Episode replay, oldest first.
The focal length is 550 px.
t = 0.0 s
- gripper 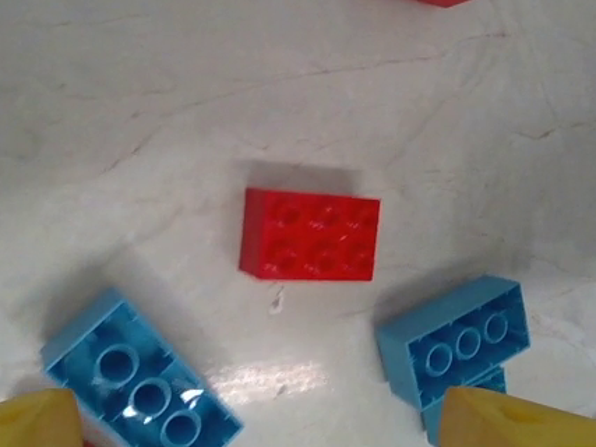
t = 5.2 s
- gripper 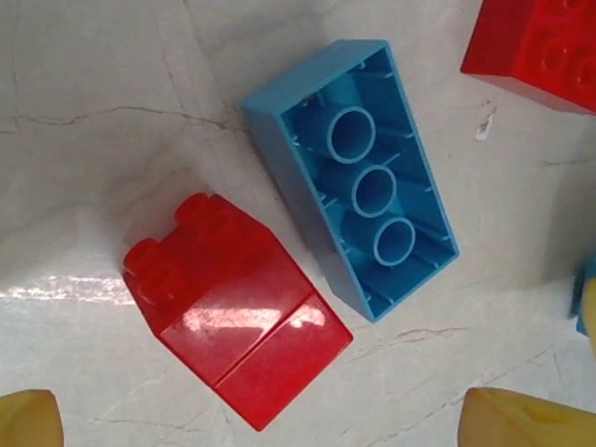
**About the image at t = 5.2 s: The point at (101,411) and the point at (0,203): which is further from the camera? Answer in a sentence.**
As for the point at (101,411) and the point at (0,203), the farther away is the point at (101,411).

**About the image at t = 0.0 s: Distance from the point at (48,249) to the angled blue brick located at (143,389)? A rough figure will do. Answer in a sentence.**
The direct distance between the angled blue brick located at (143,389) and the point at (48,249) works out to 55 mm.

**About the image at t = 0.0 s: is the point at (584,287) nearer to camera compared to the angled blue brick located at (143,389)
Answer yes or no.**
no

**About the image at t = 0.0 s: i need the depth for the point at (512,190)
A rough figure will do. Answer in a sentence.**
The point at (512,190) appears at a camera distance of 268 mm.

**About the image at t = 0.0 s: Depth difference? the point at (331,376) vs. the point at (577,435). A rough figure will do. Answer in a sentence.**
The point at (331,376) is farther from the camera than the point at (577,435) by 155 mm.

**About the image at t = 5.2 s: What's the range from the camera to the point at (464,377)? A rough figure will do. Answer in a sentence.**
Seen from the camera, the point at (464,377) lies at a depth of 209 mm.

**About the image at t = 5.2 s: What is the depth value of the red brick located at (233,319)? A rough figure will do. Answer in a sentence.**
Seen from the camera, the red brick located at (233,319) lies at a depth of 113 mm.

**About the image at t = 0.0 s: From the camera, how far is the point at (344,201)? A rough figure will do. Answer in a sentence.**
The camera is separated from the point at (344,201) by 202 mm.

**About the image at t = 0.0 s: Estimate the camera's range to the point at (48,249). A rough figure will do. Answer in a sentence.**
In camera coordinates, the point at (48,249) has a depth of 173 mm.

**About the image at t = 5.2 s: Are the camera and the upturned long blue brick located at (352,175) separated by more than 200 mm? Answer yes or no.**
no

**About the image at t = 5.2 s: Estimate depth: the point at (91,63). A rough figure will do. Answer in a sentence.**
The point at (91,63) appears at a camera distance of 114 mm.

